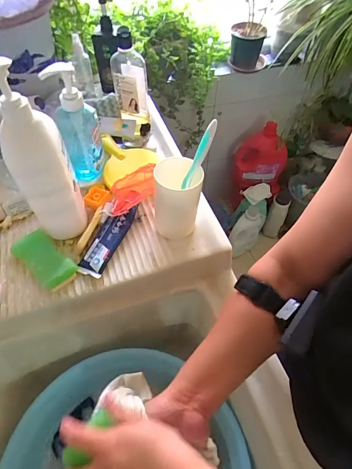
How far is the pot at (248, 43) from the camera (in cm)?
132.6
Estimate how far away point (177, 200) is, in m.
0.449
